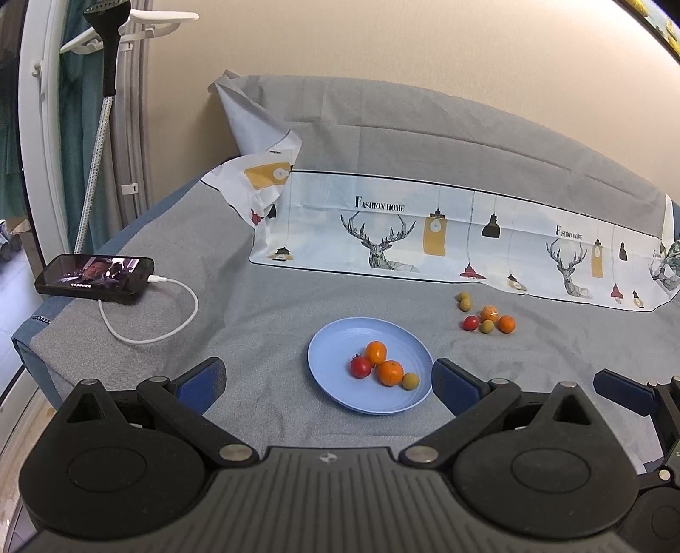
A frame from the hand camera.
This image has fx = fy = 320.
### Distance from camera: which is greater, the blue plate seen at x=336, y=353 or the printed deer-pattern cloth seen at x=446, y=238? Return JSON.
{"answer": "printed deer-pattern cloth"}

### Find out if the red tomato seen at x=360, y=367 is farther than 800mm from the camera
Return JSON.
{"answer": false}

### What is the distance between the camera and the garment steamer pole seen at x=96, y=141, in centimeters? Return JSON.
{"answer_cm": 53.3}

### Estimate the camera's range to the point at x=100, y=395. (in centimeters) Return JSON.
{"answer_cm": 7.2}

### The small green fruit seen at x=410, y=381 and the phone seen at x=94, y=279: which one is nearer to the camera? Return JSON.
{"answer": "phone"}

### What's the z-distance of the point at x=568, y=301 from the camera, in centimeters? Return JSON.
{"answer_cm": 69.8}

